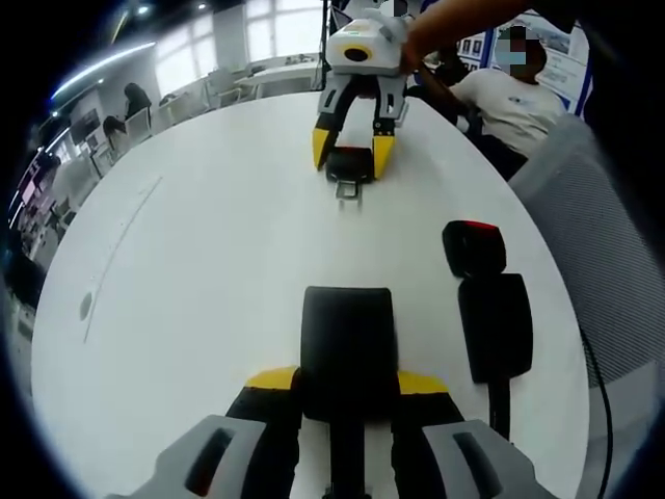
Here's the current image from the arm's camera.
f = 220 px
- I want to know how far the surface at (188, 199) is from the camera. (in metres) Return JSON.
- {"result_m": 0.217}
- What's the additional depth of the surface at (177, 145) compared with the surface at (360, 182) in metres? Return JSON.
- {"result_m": 0.129}
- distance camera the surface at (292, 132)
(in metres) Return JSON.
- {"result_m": 0.310}
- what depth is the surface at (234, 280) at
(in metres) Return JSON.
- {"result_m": 0.158}
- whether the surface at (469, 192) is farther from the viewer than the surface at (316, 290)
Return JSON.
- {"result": true}
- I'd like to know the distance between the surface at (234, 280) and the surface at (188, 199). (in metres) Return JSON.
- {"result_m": 0.156}
